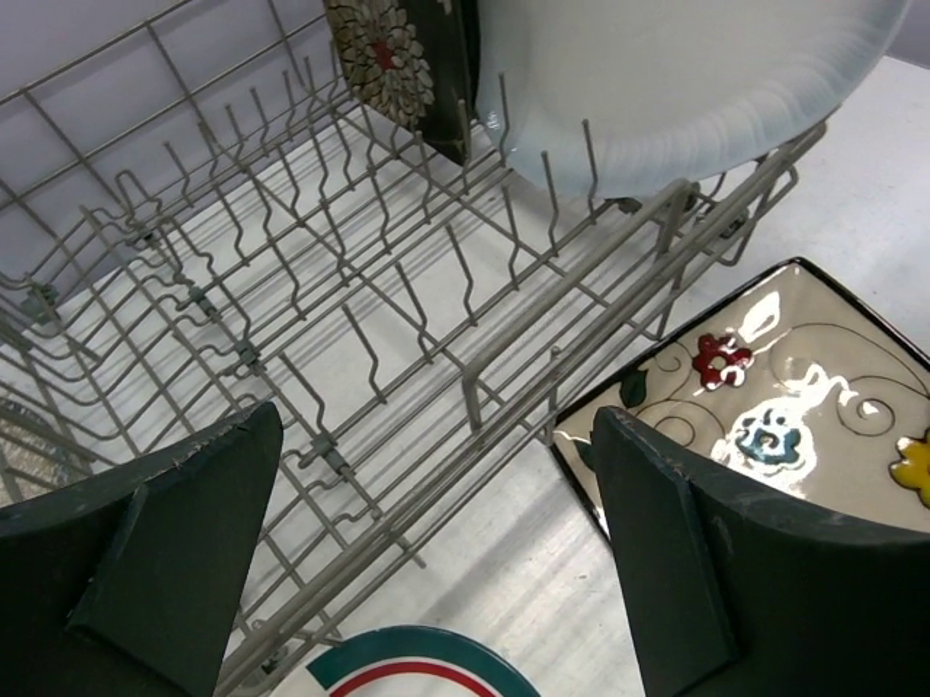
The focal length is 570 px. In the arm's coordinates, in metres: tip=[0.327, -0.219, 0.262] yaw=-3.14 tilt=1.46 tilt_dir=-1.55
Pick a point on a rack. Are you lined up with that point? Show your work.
Rack: pixel (417, 304)
Where the gripper would land if lowered straight down: (496, 593)
Error right in the picture ≈ -0.054 m
Error up in the picture ≈ 0.211 m
Picture right, in the arm's axes = (cos(yaw), sin(yaw)) = (cos(-3.14), sin(-3.14)) = (-1.000, -0.002)
Picture up, in the arm's axes = (-sin(yaw), cos(yaw)) = (0.002, -1.000)
Move = error right × picture right + error up × picture up = -0.054 × (-1.000, -0.002) + 0.211 × (0.002, -1.000) = (0.054, -0.211) m
New position = tip + move = (0.327, -0.219) + (0.054, -0.211) = (0.381, -0.430) m
Length of the move = √(0.054² + (-0.211)²) = 0.218 m
Lined up (within 0.02 m)? 0.218 ≥ 0.02, so no
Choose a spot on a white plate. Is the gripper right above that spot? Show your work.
White plate: pixel (689, 87)
Where the gripper would land if lowered straight down: (496, 593)
Error right in the picture ≈ 0.138 m
Error up in the picture ≈ 0.263 m
Picture right, in the arm's axes = (cos(yaw), sin(yaw)) = (cos(-3.14), sin(-3.14)) = (-1.000, -0.002)
Picture up, in the arm's axes = (-sin(yaw), cos(yaw)) = (0.002, -1.000)
Move = error right × picture right + error up × picture up = 0.138 × (-1.000, -0.002) + 0.263 × (0.002, -1.000) = (-0.137, -0.263) m
New position = tip + move = (0.327, -0.219) + (-0.137, -0.263) = (0.190, -0.482) m
Length of the move = √((-0.137)² + (-0.263)²) = 0.297 m
Lined up (within 0.02 m)? 0.297 ≥ 0.02, so no
